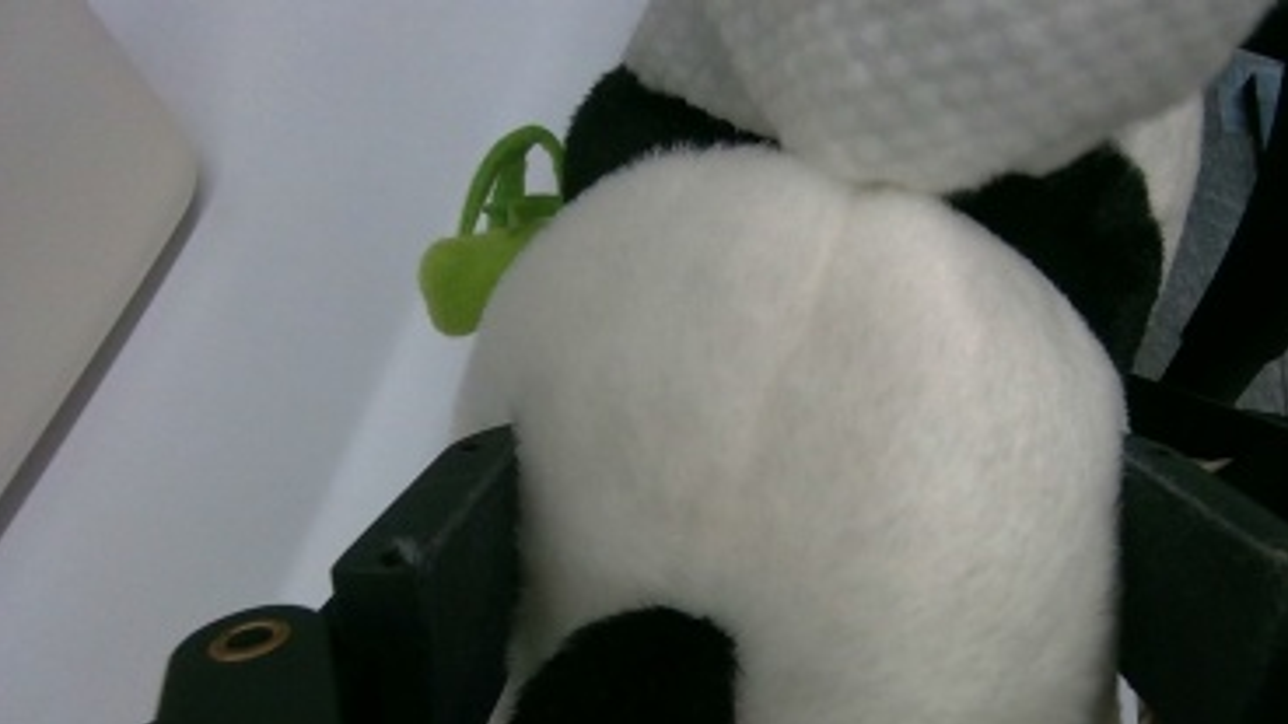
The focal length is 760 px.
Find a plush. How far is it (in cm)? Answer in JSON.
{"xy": [813, 320], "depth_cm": 7.4}
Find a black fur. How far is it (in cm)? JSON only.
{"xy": [614, 690], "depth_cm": 6.8}
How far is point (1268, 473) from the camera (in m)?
0.358
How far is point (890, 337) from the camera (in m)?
0.073
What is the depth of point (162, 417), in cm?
23.2
